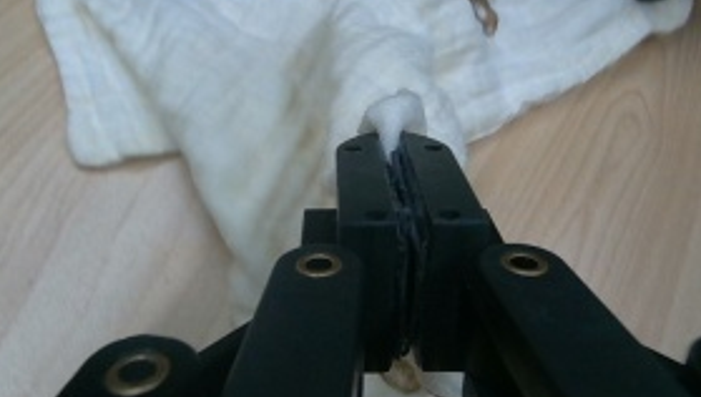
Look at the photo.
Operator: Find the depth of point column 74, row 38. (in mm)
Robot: 190 millimeters
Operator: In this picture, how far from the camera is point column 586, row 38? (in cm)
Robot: 21.4 centimeters
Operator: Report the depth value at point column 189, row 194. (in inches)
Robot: 6.7 inches
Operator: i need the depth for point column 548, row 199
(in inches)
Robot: 7.5 inches
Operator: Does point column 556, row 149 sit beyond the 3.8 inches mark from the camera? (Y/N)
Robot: Y
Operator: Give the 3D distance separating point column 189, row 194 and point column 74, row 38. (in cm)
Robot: 7.5 centimeters
